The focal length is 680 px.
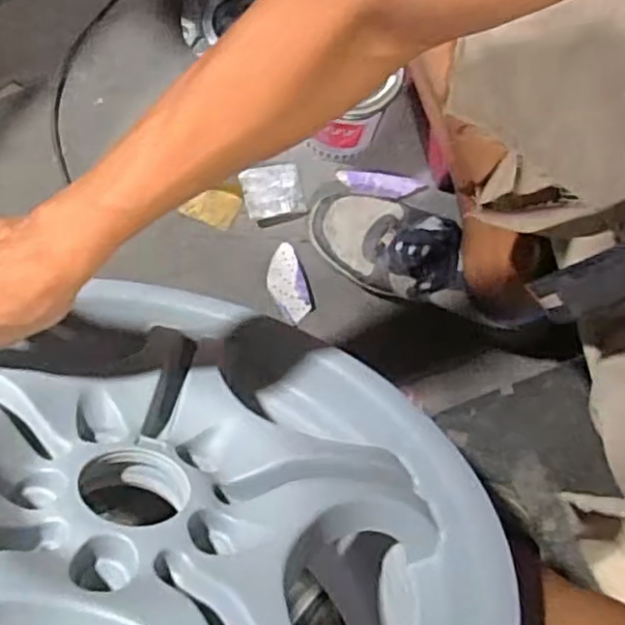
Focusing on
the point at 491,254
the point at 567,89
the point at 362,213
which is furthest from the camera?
the point at 362,213

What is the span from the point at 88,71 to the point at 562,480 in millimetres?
682

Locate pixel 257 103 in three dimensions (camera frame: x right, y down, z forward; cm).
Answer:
(-3.0, -11.2, 35.2)

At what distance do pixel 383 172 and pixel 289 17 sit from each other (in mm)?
437

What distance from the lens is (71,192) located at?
393 millimetres

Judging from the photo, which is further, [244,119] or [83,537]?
[83,537]

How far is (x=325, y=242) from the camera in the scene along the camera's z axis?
71.3cm

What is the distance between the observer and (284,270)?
0.737m

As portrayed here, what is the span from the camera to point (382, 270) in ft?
2.316

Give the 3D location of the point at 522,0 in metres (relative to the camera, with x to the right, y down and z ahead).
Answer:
(0.089, -0.133, 0.284)

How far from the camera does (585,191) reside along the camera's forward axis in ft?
1.561

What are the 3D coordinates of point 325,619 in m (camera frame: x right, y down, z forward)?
(0.010, 0.280, 0.654)

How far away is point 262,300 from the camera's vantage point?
73.6 cm

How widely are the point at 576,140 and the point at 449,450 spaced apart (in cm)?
23.5

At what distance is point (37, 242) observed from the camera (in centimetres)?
39.8

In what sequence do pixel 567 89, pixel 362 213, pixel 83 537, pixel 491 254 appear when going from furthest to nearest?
1. pixel 362 213
2. pixel 491 254
3. pixel 567 89
4. pixel 83 537

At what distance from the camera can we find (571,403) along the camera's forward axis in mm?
736

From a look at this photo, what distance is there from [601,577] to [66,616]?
1.395 ft

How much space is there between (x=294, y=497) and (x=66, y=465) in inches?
5.79

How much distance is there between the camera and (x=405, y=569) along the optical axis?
482mm

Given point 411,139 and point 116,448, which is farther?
point 411,139

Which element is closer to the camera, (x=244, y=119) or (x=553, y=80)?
(x=244, y=119)

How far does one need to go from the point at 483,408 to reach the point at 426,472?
9.49 inches
